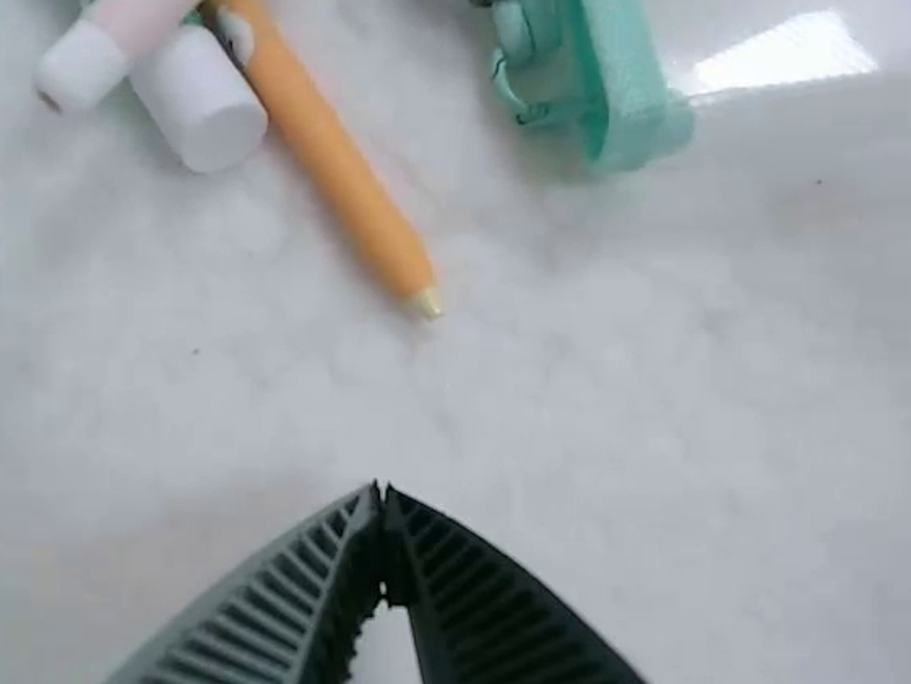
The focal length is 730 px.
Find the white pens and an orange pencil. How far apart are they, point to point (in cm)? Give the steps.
White pens: at (145, 69), depth ≈ 14.8 cm
Orange pencil: at (327, 148), depth ≈ 15.3 cm
Gap across the image ≈ 3.8 cm
Depth gap = 15.3 − 14.8 = 0.5 cm
Straight-line distance = √(gap across the image² + depth gap²) = √(3.8² + 0.5²) = 3.8 cm
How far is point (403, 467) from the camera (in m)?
0.146
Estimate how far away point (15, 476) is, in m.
0.147
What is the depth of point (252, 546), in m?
0.143
